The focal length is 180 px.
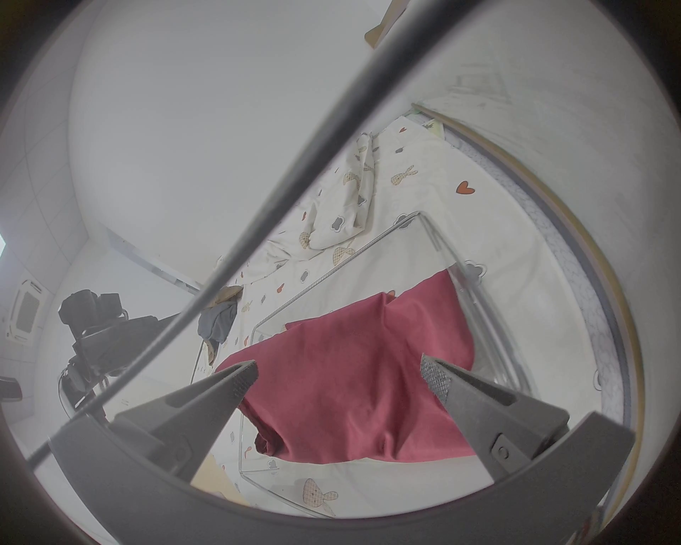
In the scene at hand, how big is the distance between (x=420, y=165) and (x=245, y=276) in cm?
109.0

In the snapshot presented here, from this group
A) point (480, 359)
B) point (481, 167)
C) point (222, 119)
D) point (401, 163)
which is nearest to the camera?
point (480, 359)

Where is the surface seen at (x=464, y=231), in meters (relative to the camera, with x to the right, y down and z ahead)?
(0.206, -0.070, 0.266)

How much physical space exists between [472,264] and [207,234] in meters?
1.82

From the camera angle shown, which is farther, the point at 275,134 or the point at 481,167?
the point at 275,134

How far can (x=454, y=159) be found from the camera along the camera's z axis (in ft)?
1.15

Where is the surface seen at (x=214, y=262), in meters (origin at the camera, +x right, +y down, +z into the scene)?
(-1.313, -0.124, 1.707)

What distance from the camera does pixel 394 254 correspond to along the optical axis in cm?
35.2

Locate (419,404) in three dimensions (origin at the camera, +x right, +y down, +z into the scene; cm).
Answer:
(8.6, 14.1, 16.5)

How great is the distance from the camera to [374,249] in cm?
40.0

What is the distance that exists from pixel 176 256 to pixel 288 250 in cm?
200.8

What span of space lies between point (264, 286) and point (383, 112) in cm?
100.6

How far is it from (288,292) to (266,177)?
0.80m

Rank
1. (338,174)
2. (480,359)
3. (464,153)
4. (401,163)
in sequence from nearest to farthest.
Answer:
(480,359)
(464,153)
(401,163)
(338,174)

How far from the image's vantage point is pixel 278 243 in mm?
703

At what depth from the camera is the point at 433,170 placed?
0.38 m

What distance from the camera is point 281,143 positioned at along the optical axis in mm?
833

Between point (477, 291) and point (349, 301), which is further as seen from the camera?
point (349, 301)

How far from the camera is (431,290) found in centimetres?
18.1

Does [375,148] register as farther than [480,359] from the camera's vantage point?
Yes

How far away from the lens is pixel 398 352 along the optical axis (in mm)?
196

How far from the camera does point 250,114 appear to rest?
0.69 meters

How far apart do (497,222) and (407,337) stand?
0.760ft
